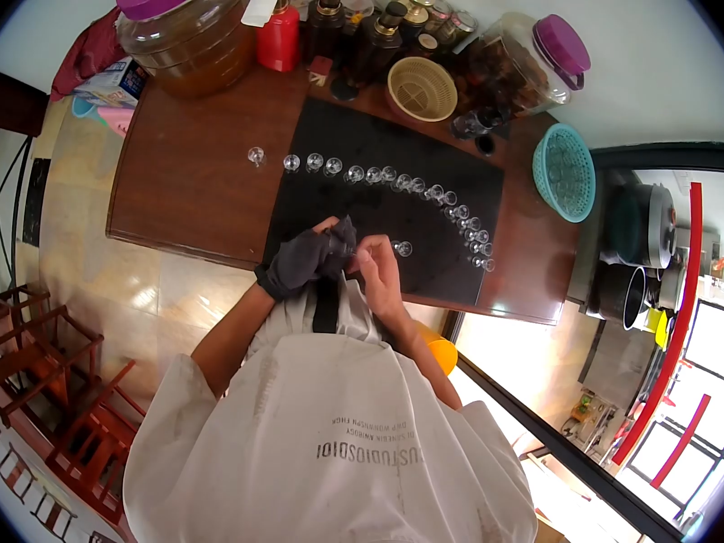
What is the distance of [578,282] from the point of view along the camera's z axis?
777 millimetres

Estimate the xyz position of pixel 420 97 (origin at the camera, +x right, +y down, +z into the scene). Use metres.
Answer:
(0.143, -0.416, 0.564)

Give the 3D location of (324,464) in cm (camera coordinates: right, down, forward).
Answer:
(-2.9, 15.3, 18.0)

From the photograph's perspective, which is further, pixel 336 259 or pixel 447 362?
pixel 447 362

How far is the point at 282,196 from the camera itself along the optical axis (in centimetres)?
54.1

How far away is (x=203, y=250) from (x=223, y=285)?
832 mm

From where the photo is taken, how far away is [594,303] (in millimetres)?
755

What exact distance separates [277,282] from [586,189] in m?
0.925

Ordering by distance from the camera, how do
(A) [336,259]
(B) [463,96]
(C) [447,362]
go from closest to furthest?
1. (A) [336,259]
2. (B) [463,96]
3. (C) [447,362]

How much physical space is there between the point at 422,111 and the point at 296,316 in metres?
0.536

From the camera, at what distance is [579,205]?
657 millimetres

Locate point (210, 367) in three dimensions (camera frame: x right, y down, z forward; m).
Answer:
(-0.196, 0.126, 0.309)

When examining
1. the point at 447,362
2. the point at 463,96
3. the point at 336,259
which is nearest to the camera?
the point at 336,259

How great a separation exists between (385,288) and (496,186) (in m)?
0.512

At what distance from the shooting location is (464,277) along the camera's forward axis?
0.672 meters

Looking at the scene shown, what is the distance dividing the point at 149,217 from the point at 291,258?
0.411 meters

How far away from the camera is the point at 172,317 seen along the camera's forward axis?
3.952 feet

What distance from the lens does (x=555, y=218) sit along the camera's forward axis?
0.780 m

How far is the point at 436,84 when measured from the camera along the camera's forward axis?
0.540 meters

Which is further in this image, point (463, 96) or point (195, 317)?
point (195, 317)

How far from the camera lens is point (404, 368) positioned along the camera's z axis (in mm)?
341

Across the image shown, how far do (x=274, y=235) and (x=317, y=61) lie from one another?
1.227 ft
